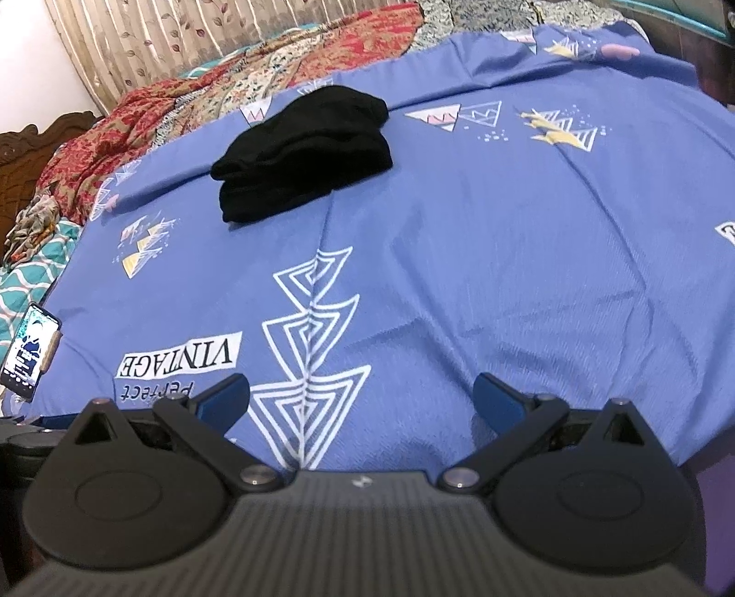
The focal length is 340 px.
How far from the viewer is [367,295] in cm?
24.9

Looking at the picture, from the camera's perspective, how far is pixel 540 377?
0.164 m

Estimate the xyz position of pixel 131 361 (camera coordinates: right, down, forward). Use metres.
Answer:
(-0.241, 0.071, 0.301)

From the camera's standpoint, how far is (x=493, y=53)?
18.59 inches

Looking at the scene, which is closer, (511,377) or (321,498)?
(321,498)

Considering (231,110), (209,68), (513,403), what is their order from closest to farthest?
(513,403)
(231,110)
(209,68)

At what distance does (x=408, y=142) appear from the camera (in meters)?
0.399

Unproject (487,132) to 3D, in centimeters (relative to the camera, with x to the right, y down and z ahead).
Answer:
(15.6, -19.6, 36.1)

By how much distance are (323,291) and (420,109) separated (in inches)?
14.47

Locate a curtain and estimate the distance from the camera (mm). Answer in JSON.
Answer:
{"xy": [183, 41], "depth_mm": 1023}

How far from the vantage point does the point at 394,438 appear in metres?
0.176

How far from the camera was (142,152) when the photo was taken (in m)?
0.775

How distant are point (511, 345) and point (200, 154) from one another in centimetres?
68.3

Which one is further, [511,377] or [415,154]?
[415,154]

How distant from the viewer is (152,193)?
0.645 metres

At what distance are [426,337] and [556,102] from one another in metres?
0.418

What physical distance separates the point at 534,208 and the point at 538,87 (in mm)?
347

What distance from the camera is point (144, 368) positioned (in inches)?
11.41
